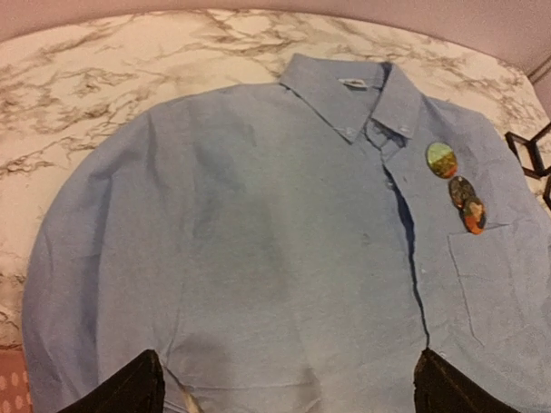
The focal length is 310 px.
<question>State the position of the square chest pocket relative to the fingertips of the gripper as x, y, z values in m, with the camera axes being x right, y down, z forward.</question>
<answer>(0.225, 0.001, 0.201)</answer>
